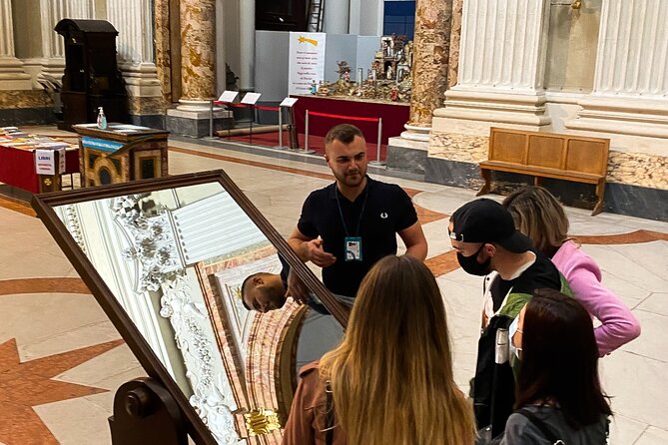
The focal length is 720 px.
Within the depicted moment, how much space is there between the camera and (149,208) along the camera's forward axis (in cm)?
259

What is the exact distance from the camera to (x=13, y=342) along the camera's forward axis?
4.87 meters

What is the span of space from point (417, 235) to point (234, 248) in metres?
1.20

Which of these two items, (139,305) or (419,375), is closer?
(419,375)

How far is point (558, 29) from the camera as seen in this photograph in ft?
31.8

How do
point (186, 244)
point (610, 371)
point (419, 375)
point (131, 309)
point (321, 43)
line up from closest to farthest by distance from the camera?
1. point (419, 375)
2. point (131, 309)
3. point (186, 244)
4. point (610, 371)
5. point (321, 43)

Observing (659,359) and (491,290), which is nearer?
(491,290)

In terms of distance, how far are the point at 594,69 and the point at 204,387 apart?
8618 millimetres

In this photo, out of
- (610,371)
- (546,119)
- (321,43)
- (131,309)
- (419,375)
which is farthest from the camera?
(321,43)

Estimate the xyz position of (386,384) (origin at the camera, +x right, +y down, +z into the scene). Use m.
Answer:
(0.12, 0.37, 1.66)

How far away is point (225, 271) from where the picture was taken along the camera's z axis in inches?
102

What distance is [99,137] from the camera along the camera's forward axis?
886cm

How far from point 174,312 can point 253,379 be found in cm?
33

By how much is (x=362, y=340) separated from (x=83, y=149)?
8.13 m

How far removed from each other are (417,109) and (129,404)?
32.8ft

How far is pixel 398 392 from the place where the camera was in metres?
1.67

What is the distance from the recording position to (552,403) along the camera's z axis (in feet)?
6.23

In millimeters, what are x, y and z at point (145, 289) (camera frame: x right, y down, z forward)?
(-602, 215, 2307)

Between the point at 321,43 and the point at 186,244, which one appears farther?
the point at 321,43

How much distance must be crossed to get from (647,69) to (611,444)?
6247mm

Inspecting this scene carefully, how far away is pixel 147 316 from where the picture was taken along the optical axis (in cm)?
220

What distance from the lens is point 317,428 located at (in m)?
1.75

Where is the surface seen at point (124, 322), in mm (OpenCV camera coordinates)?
(-605, 290, 2088)
